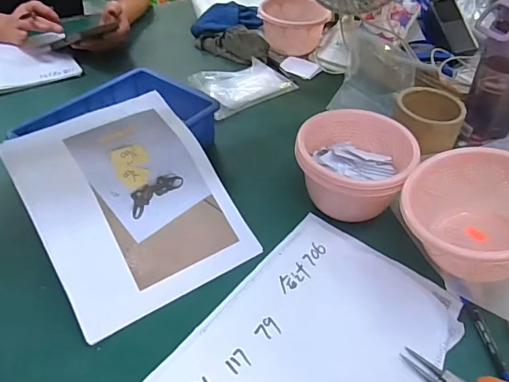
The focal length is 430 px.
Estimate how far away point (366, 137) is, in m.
0.51
